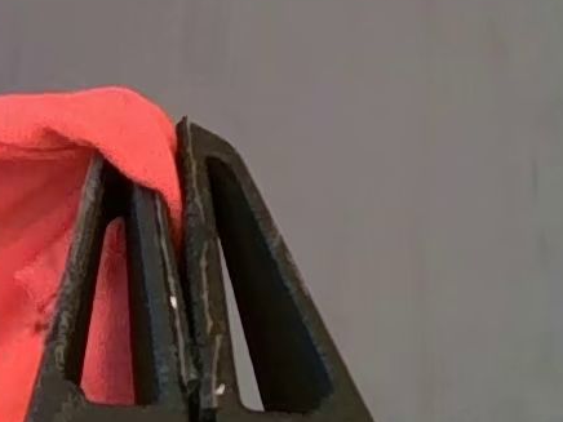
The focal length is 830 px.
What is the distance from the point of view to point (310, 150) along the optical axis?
668mm

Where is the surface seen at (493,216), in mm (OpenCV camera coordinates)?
(158, 3, 695)

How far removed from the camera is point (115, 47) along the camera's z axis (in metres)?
0.647

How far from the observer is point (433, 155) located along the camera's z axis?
69.7 cm

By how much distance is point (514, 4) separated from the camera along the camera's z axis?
0.768 m

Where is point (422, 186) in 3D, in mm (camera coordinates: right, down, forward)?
(104, -20, 686)

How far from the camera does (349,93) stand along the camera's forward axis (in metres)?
0.694

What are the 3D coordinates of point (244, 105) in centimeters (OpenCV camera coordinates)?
(-3.1, -8.4, 66.4)

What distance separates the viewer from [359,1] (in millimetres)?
726

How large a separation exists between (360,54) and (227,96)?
12.2cm

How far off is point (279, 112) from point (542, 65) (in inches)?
9.35

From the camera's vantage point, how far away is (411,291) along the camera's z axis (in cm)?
65.5

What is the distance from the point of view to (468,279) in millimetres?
671

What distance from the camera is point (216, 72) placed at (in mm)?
666
